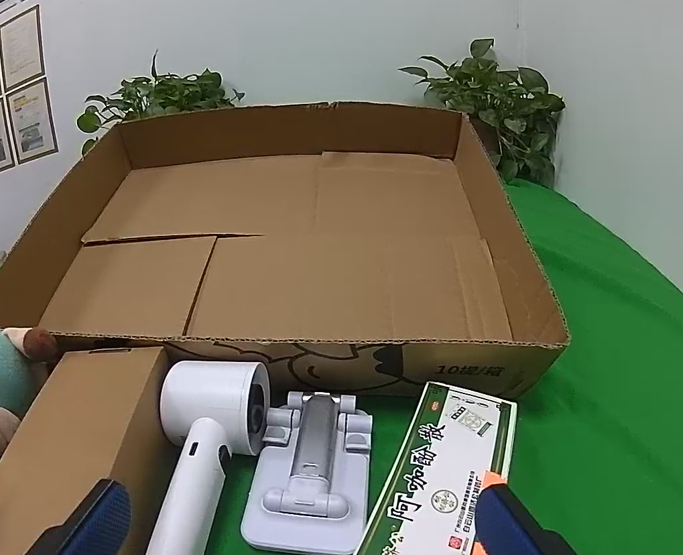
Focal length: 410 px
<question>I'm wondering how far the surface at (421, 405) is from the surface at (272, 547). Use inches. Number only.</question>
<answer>4.6</answer>
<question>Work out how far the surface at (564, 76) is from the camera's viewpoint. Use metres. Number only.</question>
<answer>0.877</answer>
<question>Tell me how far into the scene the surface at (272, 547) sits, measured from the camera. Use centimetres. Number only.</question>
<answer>17.1</answer>
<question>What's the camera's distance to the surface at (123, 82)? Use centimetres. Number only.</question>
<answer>105.3</answer>
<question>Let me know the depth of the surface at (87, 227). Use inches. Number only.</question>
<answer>16.6</answer>
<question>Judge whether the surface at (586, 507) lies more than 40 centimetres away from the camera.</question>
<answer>no</answer>
